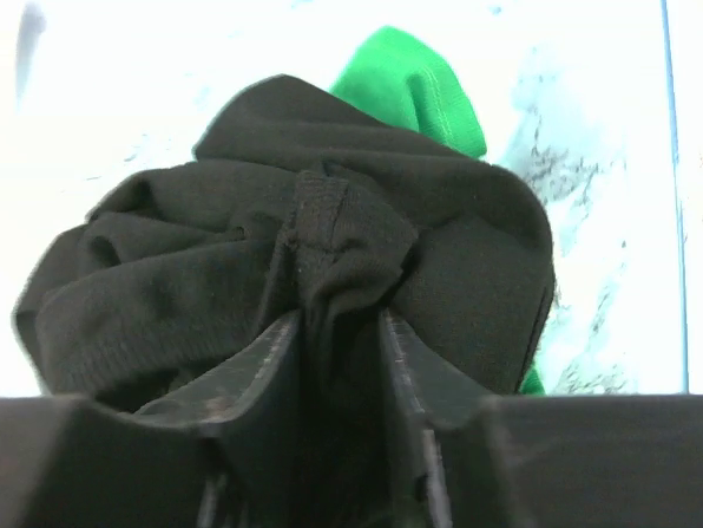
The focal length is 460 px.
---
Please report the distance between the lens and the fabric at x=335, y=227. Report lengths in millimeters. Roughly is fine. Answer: 124
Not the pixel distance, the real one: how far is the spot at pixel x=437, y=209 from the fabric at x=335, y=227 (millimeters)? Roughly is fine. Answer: 33
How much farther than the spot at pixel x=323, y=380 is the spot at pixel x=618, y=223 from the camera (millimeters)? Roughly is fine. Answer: 83
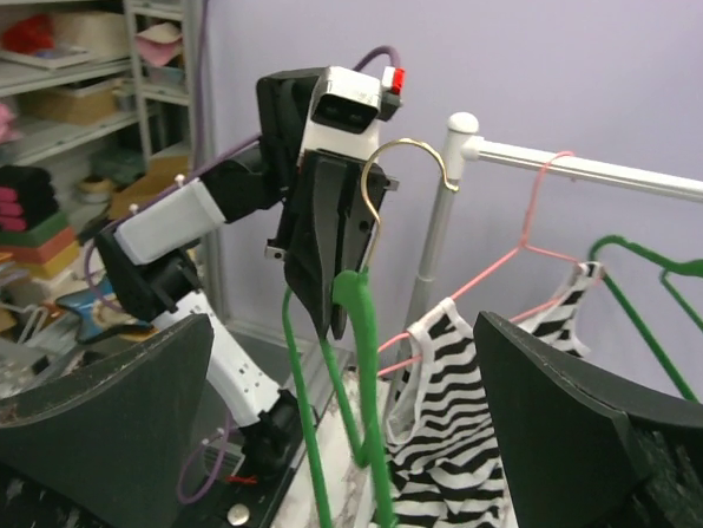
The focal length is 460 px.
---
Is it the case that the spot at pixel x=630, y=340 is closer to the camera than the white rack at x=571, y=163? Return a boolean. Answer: False
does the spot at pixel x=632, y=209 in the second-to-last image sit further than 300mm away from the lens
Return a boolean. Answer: False
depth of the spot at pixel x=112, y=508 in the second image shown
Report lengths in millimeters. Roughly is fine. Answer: 90
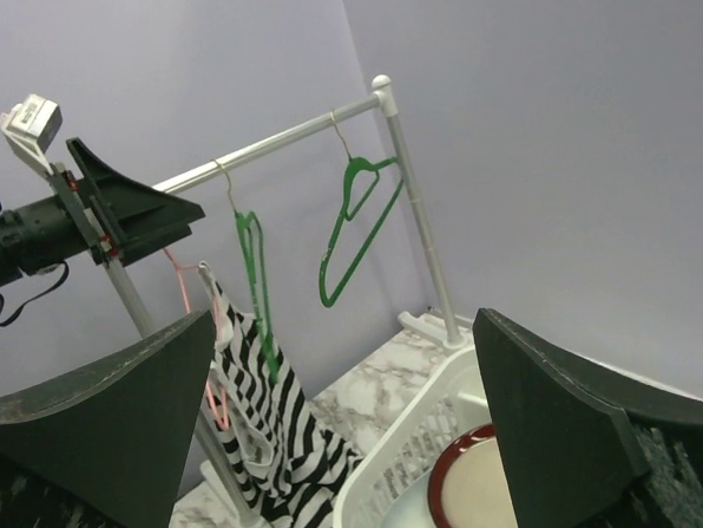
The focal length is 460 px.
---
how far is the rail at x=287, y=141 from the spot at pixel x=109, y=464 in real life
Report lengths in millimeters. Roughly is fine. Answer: 607
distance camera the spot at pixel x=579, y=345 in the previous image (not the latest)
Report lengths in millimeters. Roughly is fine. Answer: 688
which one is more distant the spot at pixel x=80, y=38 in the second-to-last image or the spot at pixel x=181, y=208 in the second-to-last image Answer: spot at pixel x=80, y=38 in the second-to-last image
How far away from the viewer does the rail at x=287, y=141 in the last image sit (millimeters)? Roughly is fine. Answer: 656
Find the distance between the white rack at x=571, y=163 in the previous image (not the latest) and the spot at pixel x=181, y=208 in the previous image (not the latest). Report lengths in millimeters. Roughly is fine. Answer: 394
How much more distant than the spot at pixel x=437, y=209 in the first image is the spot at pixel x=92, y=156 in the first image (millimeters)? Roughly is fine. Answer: 125
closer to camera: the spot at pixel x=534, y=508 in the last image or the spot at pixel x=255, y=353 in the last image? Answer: spot at pixel x=534, y=508 in the last image
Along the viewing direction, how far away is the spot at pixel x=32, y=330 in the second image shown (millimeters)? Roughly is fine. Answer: 1556
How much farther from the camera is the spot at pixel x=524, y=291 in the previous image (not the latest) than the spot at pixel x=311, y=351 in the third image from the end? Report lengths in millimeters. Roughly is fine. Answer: 640
